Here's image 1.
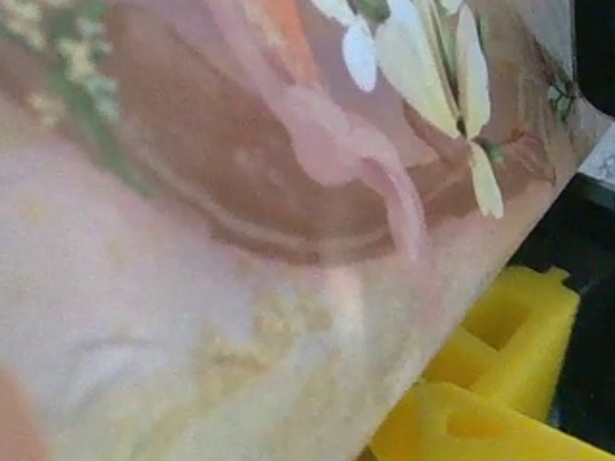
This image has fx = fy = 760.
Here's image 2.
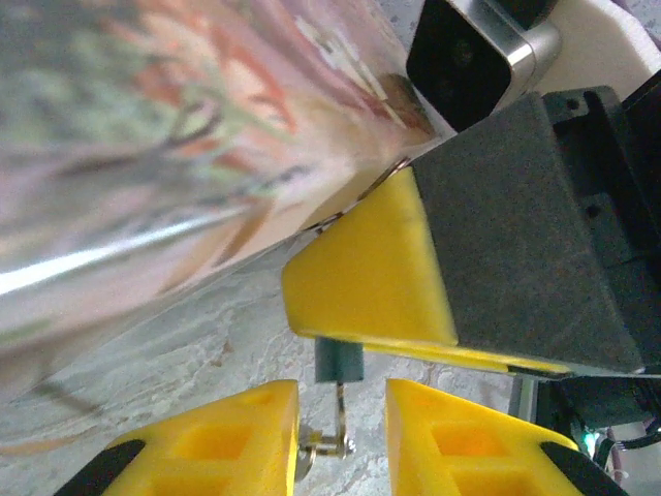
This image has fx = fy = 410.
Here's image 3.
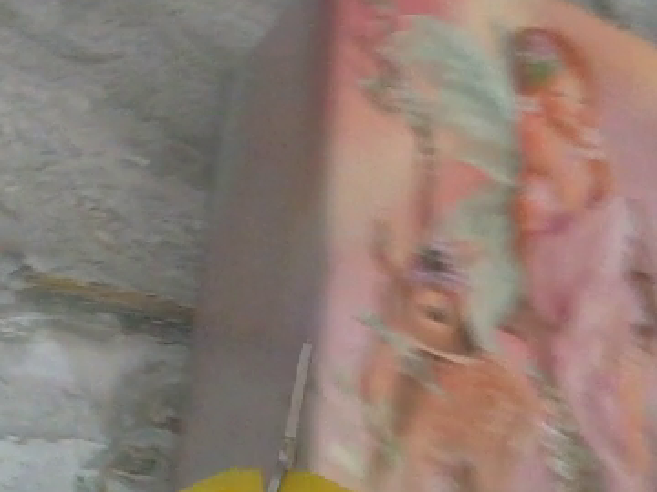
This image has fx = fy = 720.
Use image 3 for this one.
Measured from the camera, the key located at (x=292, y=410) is 14.7 cm away.
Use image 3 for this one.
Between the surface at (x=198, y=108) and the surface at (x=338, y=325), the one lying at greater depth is the surface at (x=198, y=108).
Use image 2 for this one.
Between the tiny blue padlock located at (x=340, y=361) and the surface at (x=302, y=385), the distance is 8.0 cm.
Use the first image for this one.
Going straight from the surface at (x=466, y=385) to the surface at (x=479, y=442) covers 3.1 cm.
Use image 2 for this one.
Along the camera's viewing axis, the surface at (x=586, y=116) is 8.9 cm out.
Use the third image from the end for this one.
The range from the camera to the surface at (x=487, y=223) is 9.0 cm.
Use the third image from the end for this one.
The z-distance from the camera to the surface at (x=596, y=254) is 13.0 cm.
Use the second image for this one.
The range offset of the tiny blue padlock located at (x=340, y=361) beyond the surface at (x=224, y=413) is 2.7 cm.
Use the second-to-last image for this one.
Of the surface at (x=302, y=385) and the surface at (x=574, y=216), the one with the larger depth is the surface at (x=302, y=385).
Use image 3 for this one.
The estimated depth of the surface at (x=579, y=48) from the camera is 22.2 cm.
